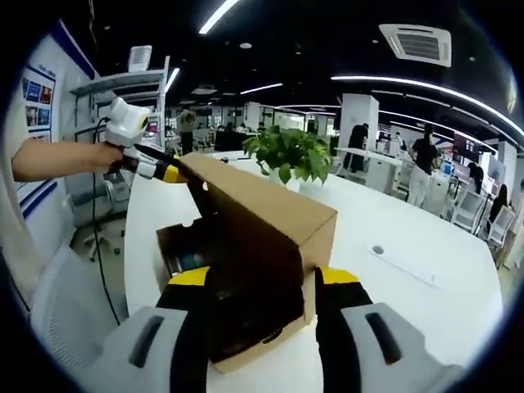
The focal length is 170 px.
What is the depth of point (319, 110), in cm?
549.1
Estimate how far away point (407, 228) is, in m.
0.493
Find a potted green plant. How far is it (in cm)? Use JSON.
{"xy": [286, 151], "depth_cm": 61.8}
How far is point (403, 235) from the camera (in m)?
0.453
